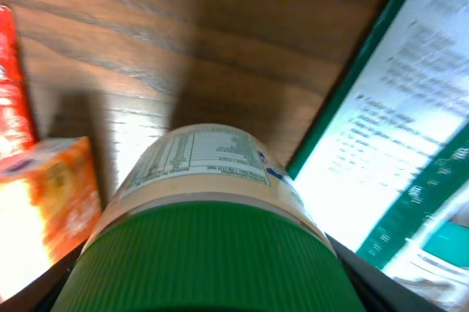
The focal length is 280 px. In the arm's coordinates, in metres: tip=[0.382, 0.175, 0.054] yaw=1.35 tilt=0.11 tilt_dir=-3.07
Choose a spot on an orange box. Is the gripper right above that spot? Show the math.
Orange box: at (33, 203)
Going straight down, the gripper lands at: (201, 185)
Offset right in the picture ≈ -0.063 m
Offset up in the picture ≈ 0.012 m (as if seen from straight overhead; perspective puts the point's pixel below the landing spot)
Picture right, in the arm's axes = (cos(yaw), sin(yaw)) = (cos(1.35), sin(1.35)) = (0.219, 0.976)
Picture up, in the arm's axes = (-sin(yaw), cos(yaw)) = (-0.976, 0.219)
Move = offset right · picture right + offset up · picture up = -0.063 · (0.219, 0.976) + 0.012 · (-0.976, 0.219) = (-0.026, -0.059) m
Goal = tip + move = (0.382, 0.175) + (-0.026, -0.059) = (0.356, 0.116) m
Length of the move = √((-0.026)² + (-0.059)²) = 0.064 m
Lined up (within 0.02 m)? 0.064 ≥ 0.02, so no
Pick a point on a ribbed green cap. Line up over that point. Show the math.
Ribbed green cap: at (203, 256)
Going straight down, the gripper lands at: (201, 185)
Offset right in the picture ≈ 0.002 m
Offset up in the picture ≈ 0.028 m (as if seen from straight overhead; perspective puts the point's pixel below the landing spot)
Picture right, in the arm's axes = (cos(yaw), sin(yaw)) = (cos(1.35), sin(1.35)) = (0.219, 0.976)
Picture up, in the arm's axes = (-sin(yaw), cos(yaw)) = (-0.976, 0.219)
Move = offset right · picture right + offset up · picture up = 0.002 · (0.219, 0.976) + 0.028 · (-0.976, 0.219) = (-0.027, 0.008) m
Goal = tip + move = (0.382, 0.175) + (-0.027, 0.008) = (0.355, 0.183) m
Length of the move = √((-0.027)² + 0.008²) = 0.028 m
Lined up to begin with (within 0.02 m)? 0.028 ≥ 0.02, so no
